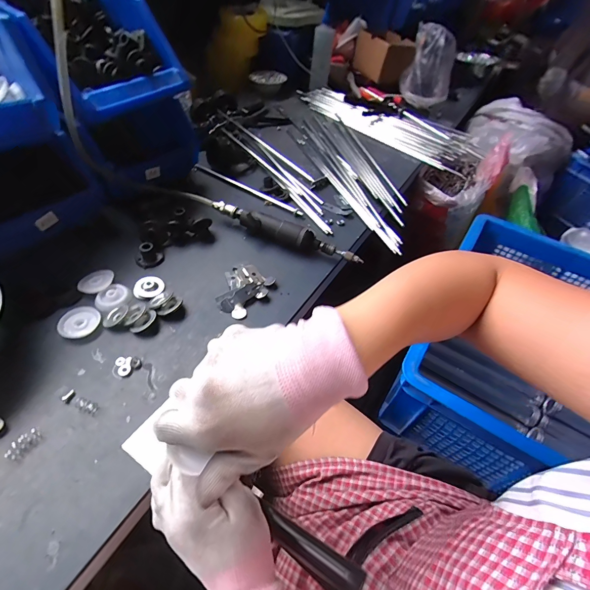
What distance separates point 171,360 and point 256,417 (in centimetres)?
26.5

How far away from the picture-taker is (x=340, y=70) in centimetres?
112.7

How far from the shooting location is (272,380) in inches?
7.74

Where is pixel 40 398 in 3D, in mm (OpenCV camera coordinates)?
(-292, 119, 378)

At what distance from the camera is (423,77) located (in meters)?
1.019

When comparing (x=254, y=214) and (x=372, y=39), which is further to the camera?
(x=372, y=39)

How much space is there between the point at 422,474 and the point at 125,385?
38.5 centimetres

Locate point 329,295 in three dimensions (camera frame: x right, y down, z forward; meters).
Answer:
(0.073, 0.002, 0.705)

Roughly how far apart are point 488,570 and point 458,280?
0.672ft

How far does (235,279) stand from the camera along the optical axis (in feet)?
1.672

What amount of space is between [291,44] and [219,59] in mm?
247

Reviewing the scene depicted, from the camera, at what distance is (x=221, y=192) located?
2.307 feet

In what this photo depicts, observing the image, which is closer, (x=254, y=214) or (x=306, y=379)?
(x=306, y=379)

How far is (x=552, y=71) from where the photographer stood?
3.023 ft

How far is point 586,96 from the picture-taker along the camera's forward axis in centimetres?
94.9

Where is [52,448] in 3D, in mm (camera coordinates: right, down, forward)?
(-253, 161, 344)

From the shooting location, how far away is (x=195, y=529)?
0.238 m

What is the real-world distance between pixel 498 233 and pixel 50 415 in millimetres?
914

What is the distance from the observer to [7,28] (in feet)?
1.266

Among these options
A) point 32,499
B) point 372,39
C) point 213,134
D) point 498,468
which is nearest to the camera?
point 32,499

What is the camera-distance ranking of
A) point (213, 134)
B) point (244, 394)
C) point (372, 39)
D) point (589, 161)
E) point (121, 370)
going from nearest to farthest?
1. point (244, 394)
2. point (121, 370)
3. point (213, 134)
4. point (589, 161)
5. point (372, 39)

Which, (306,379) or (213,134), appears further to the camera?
(213,134)

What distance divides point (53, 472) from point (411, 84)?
50.17 inches
